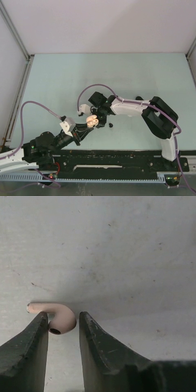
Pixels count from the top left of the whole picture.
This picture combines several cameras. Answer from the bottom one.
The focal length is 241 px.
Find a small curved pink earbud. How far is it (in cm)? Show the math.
Location: (59, 316)
Edges: (41, 303), (71, 330)
Size in pixels = √((71 - 41)² + (330 - 303)²) = 40 px
Physical size ≈ 2.5 cm
Depth = focal length · physical size / size in pixels = 241 · 2.5 / 40 = 15.1 cm
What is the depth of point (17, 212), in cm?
13.1
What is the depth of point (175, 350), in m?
0.152
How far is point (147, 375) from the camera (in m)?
0.038
